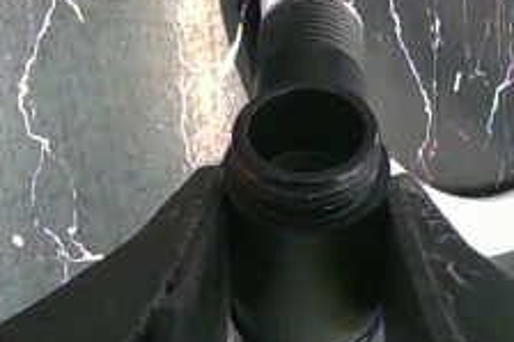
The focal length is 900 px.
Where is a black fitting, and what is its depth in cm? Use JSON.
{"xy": [329, 210], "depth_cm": 12.0}
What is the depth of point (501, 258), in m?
0.43
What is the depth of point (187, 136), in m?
0.30
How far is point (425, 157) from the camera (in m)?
0.38
